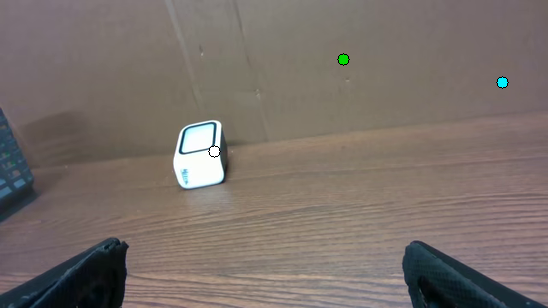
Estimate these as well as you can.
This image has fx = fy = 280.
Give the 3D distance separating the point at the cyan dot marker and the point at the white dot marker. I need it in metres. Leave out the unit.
0.548
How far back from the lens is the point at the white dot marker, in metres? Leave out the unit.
0.508
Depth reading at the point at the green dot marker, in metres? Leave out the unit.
0.544
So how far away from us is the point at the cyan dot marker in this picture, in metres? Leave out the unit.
0.510
